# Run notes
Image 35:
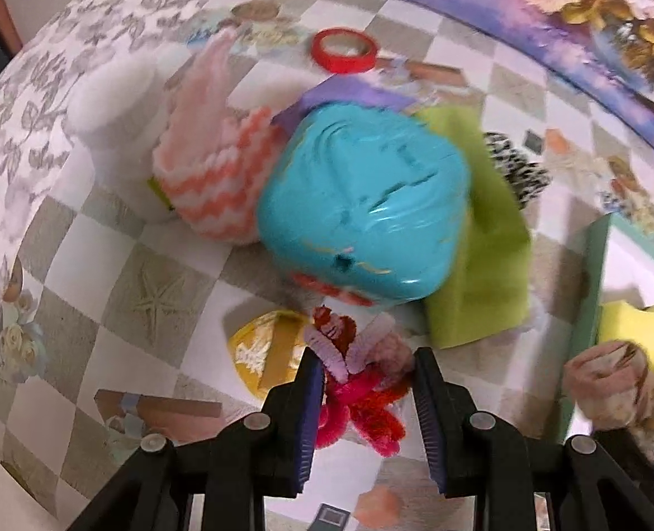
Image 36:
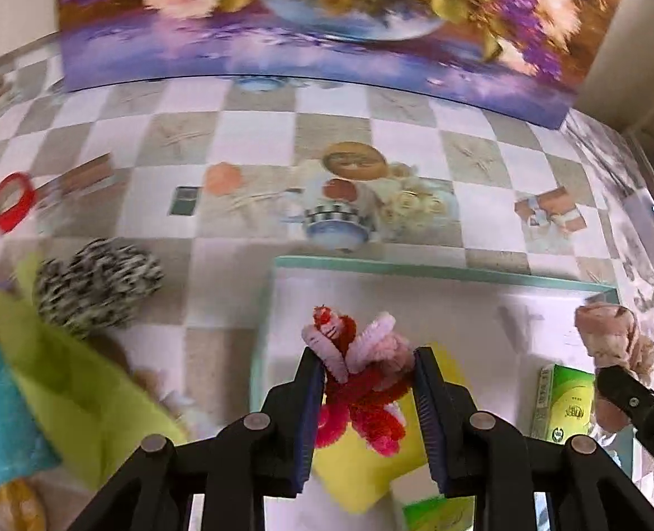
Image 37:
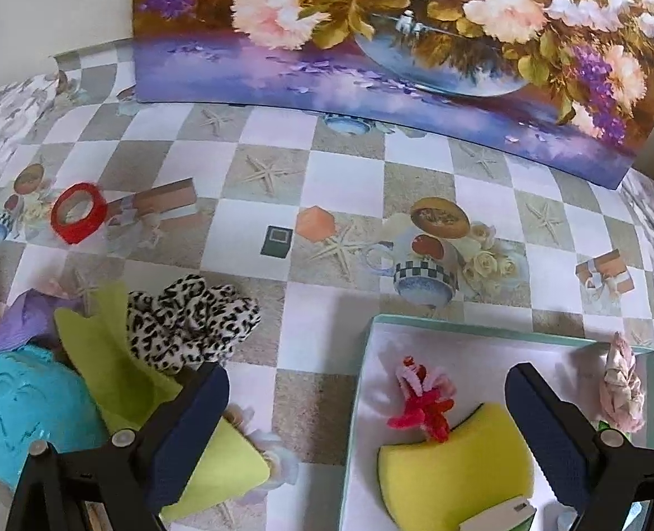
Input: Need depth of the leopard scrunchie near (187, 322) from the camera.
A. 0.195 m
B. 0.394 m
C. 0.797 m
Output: A
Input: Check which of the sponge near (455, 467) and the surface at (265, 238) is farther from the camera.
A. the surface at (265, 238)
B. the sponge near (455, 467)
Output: A
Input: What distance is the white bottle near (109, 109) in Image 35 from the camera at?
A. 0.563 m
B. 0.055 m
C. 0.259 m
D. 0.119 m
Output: D
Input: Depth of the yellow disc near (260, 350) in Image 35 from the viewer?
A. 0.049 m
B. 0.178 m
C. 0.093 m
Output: B
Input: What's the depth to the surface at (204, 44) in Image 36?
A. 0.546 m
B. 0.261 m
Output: B
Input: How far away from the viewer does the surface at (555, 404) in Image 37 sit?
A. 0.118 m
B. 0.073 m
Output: B
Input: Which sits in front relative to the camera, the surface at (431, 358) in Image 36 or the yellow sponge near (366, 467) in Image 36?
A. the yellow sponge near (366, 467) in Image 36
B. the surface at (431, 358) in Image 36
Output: B
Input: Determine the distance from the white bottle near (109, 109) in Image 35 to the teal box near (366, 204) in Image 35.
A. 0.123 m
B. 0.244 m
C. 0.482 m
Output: A
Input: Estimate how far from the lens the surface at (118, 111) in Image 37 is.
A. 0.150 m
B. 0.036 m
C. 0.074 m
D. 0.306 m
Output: D
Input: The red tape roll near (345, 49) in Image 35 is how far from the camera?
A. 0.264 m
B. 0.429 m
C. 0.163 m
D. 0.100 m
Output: A
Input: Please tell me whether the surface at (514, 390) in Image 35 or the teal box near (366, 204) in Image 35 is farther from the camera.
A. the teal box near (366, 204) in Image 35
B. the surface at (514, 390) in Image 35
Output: B
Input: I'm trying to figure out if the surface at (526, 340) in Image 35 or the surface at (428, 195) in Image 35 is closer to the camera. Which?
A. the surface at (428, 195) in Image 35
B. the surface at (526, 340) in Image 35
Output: A
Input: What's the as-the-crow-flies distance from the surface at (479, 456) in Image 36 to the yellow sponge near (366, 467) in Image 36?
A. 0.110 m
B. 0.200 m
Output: A
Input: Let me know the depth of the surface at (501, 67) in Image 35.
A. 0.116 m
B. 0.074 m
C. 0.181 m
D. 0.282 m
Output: D
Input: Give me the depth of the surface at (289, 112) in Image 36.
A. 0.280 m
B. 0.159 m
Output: A
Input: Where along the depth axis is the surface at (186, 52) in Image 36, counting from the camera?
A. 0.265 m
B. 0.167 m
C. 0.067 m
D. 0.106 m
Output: A
